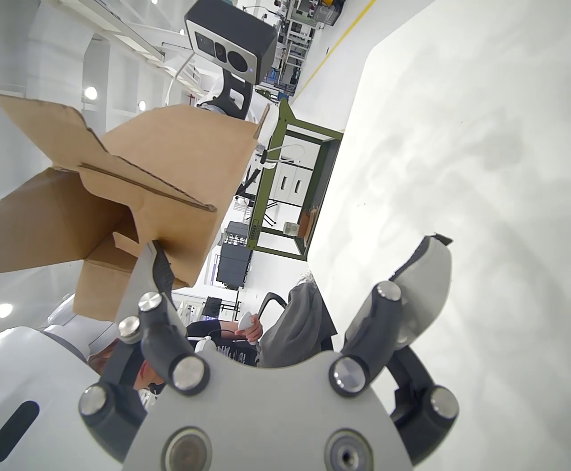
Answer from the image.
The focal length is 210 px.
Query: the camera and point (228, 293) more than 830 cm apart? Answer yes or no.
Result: No.
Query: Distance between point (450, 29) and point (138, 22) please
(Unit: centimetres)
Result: About 522.0 cm.
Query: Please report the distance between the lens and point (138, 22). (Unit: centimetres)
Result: About 332.8 cm.
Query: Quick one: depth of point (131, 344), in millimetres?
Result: About 68 mm.
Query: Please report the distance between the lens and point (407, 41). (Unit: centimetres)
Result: About 35.4 cm.
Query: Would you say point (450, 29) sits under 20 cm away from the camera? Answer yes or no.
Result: No.
